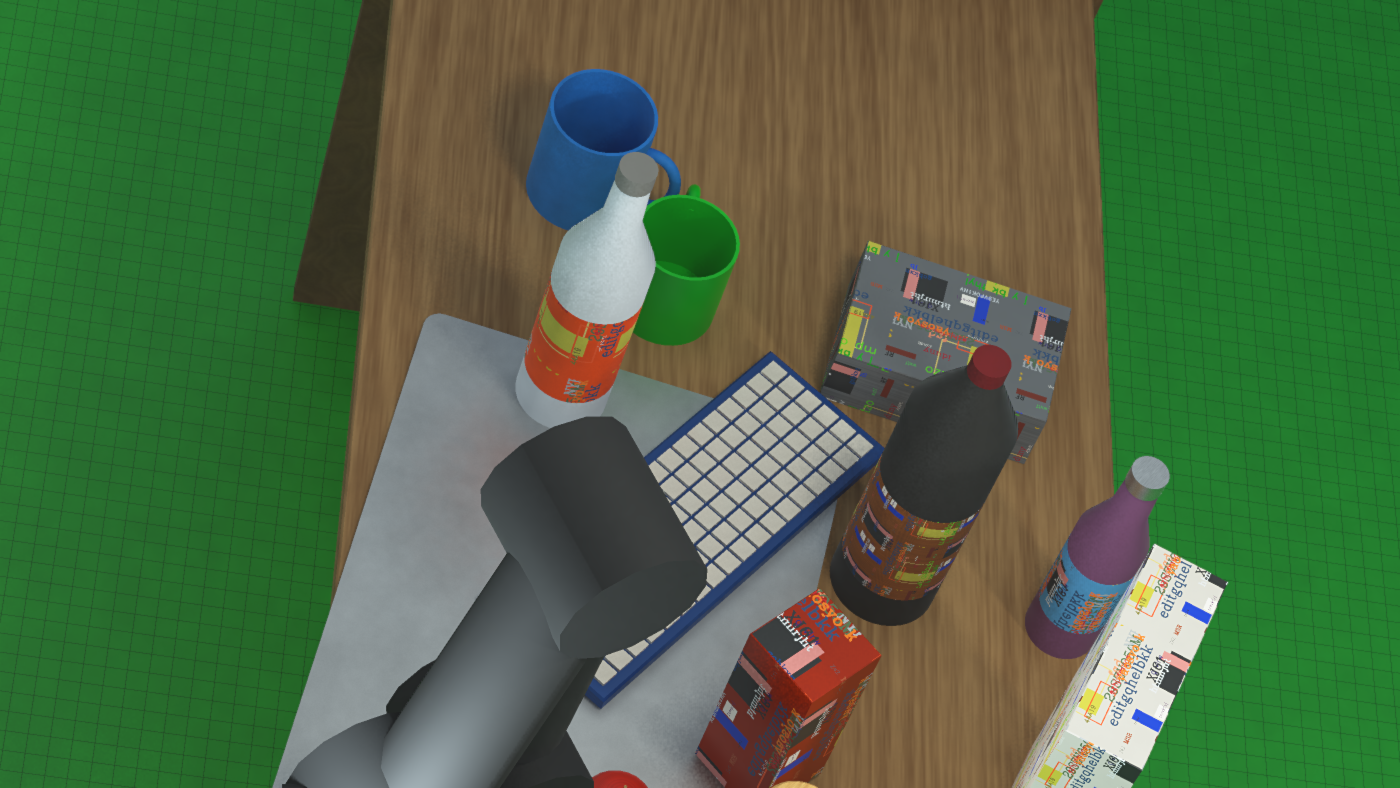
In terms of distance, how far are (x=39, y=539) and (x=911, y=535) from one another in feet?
3.588

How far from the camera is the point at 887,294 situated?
10.343 feet

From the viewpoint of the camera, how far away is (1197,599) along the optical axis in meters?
2.739

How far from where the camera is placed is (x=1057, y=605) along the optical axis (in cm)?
301.7

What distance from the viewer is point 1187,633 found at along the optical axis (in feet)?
8.922

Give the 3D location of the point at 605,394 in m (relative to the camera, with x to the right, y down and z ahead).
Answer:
(-0.076, 0.000, 3.060)

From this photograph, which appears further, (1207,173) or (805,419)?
(1207,173)

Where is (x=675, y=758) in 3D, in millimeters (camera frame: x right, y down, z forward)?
(-19, 281, 2927)

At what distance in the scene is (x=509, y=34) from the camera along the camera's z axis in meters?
3.306

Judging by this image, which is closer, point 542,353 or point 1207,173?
point 542,353

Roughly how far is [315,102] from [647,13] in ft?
2.608

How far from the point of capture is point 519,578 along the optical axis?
2.442 meters

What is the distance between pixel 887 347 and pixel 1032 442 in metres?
0.145

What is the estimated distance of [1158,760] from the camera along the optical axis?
3829 mm

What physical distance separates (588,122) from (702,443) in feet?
1.044

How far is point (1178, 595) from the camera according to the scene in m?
2.737

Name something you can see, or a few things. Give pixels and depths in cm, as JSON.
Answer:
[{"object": "box", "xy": [938, 332], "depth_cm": 314.2}]

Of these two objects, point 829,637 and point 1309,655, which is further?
point 1309,655
